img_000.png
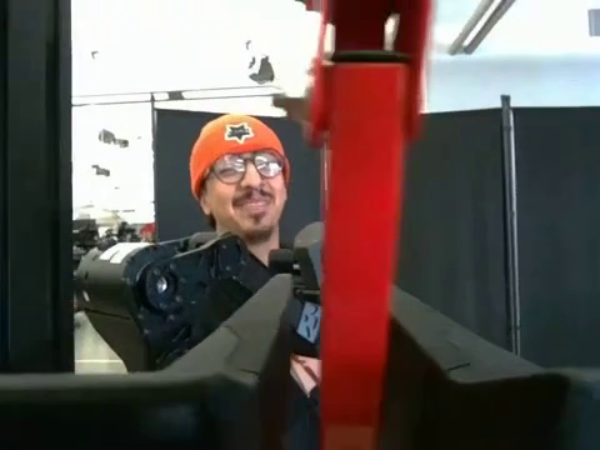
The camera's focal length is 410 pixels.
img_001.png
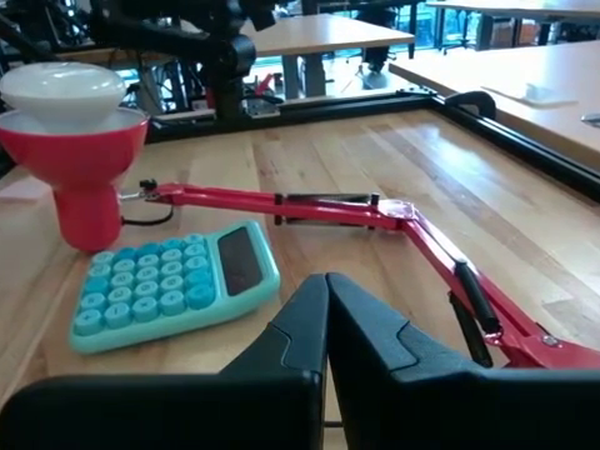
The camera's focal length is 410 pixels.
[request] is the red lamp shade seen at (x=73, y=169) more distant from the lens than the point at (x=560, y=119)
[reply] no
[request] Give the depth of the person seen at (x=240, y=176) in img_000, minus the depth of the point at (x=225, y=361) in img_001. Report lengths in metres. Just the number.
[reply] 0.52
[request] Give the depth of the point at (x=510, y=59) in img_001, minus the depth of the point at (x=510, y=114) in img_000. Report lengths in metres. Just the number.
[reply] -0.95
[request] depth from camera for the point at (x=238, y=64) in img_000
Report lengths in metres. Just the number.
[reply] 3.46
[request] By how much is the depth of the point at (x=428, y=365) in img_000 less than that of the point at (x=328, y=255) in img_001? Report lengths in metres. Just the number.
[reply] 0.29
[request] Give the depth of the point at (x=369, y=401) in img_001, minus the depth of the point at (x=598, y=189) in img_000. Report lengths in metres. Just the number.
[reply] -1.85
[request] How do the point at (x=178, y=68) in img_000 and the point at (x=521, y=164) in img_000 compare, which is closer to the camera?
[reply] point at (x=521, y=164) in img_000
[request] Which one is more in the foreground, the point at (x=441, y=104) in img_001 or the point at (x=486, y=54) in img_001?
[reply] point at (x=441, y=104) in img_001
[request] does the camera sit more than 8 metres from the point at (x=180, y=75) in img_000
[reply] no
